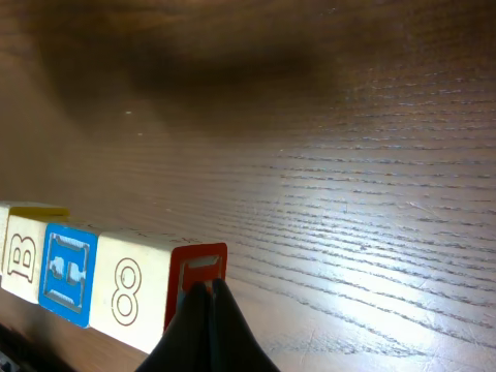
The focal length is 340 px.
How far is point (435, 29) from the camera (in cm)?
12.9
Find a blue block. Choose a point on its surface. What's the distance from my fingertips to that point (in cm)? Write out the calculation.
Where the fingertips would meet: at (198, 307), depth ≈ 9.5 cm
Blue block: at (70, 243), depth ≈ 10.8 cm
Ahead = object depth - fingertip depth = 10.8 - 9.5 = 1.3 cm
Right of the fingertips ≈ -4.2 cm
Down from the fingertips ≈ -1.6 cm
Distance = √(ahead² + right² + down²) = √(1.3² + (-4.2)² + (-1.6)²) = 4.7 cm
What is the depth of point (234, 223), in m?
0.212
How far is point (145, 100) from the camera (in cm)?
22.8
